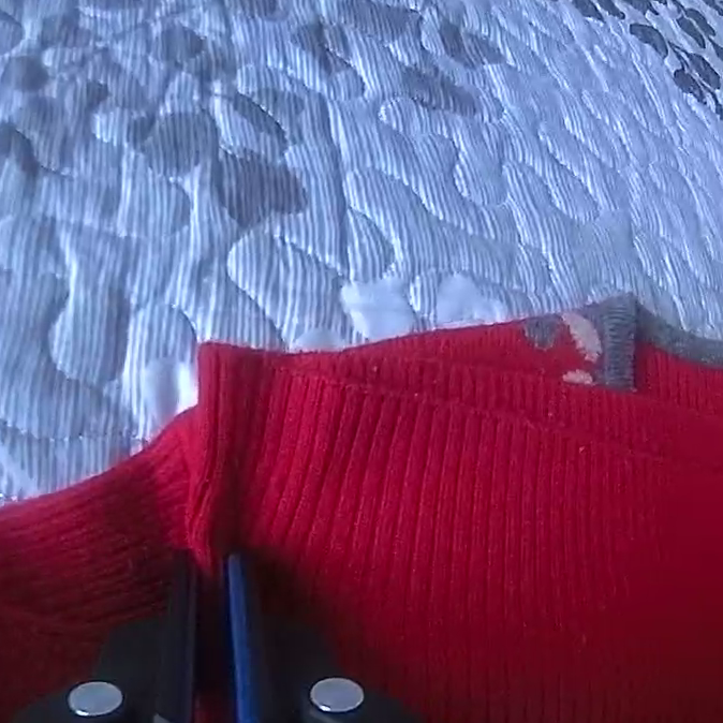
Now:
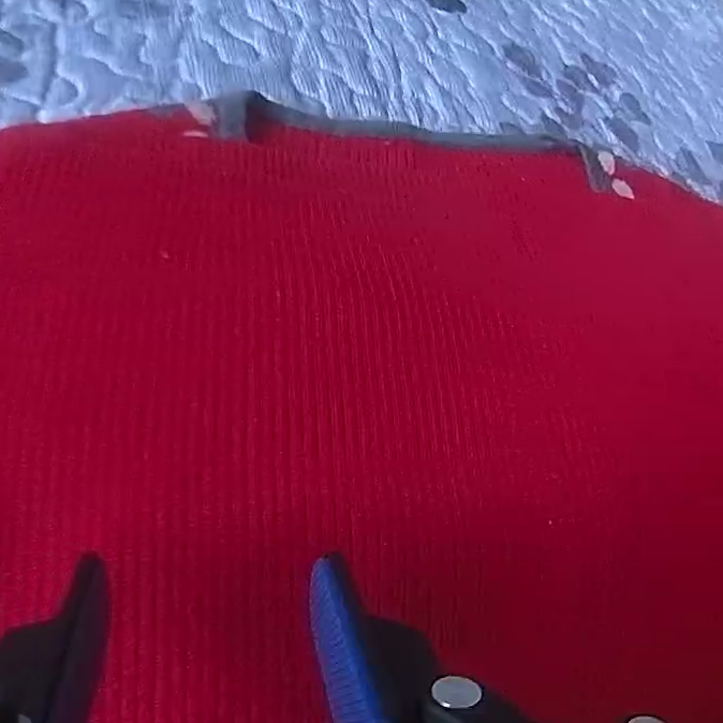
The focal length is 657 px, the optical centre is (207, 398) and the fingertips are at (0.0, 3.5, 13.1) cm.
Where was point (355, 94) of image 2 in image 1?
[699, 285]
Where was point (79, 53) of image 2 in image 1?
[374, 164]
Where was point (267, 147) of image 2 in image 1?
[656, 401]
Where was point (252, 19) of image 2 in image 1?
[574, 137]
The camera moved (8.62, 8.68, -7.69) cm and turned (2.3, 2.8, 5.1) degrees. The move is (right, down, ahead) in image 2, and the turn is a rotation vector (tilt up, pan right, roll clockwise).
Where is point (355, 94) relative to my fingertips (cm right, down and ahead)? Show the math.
Same point in image 1: (699, 285)
Lens distortion: too large to triangulate
Depth by eye ≈ 25.6 cm
Right of the camera ≈ 6.4 cm
Down from the camera ≈ -13.1 cm
Offset = (right, down, depth) − fingertips = (6.4, -13.1, 25.6) − (0.0, 3.5, 13.1) = (6.4, -16.6, 12.5) cm
Between the fingers? no
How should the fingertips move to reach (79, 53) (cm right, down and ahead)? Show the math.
Same point in image 1: (374, 164)
Lens distortion: too large to triangulate
Depth by eye ≈ 24.9 cm
Right of the camera ≈ -5.5 cm
Down from the camera ≈ -14.7 cm
Offset = (right, down, depth) − fingertips = (-5.5, -14.7, 24.9) − (0.0, 3.5, 13.1) = (-5.5, -18.2, 11.8) cm
Between the fingers? no
